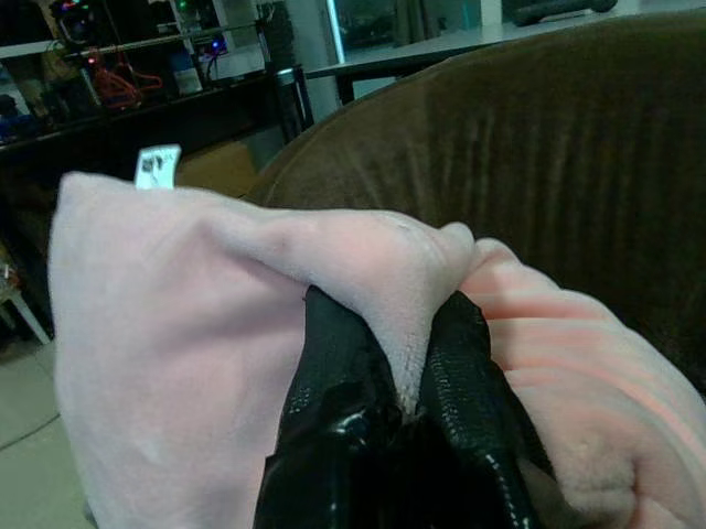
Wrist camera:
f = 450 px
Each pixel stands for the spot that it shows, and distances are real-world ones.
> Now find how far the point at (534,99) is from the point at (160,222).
roughly 0.544 m
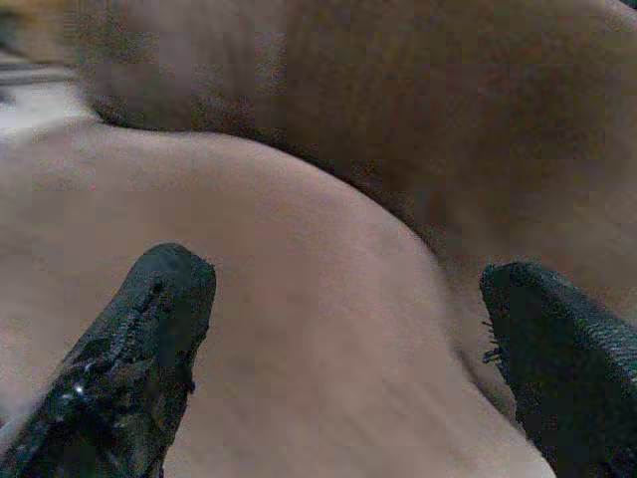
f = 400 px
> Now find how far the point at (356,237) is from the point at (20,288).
roughly 0.356 m
